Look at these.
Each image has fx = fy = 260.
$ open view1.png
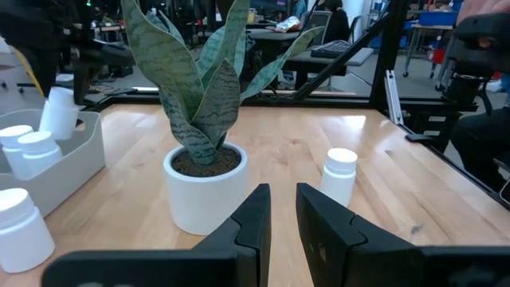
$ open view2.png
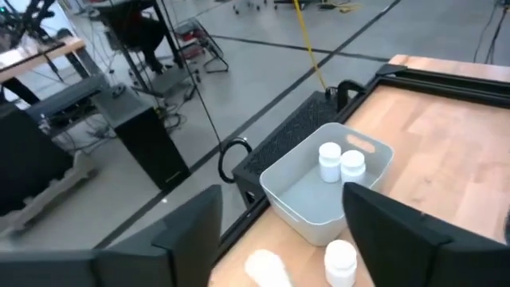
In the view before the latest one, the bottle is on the left.
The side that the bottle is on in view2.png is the right.
